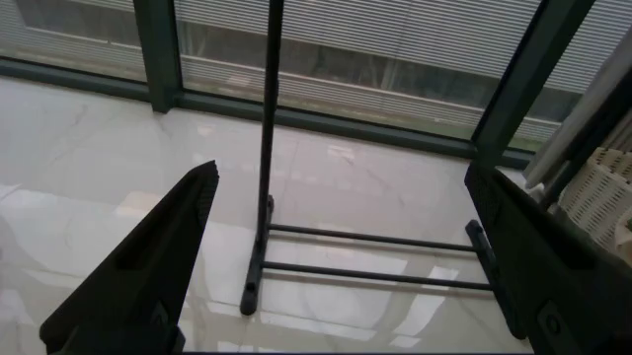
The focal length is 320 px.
How far is point x=338, y=279 away from point x=370, y=61 (cm)?
about 87.1cm
Estimate, in the real 3D scene, the distance from point x=299, y=301 to point x=592, y=106. Give it in cm.
about 122.8cm
For my depth test, please say which of point x=406, y=204 and point x=580, y=189 is the farther object.
point x=406, y=204
